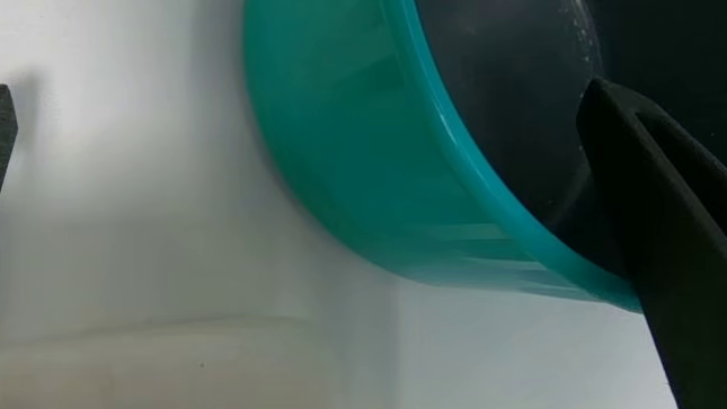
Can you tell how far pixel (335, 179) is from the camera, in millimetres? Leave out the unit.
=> 143
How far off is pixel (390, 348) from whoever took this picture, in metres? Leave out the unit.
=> 0.17
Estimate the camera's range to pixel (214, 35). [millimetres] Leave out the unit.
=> 155
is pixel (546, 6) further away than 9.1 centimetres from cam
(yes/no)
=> yes
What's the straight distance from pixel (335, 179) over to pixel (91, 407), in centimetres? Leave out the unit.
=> 6
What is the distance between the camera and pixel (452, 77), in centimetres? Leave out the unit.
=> 18
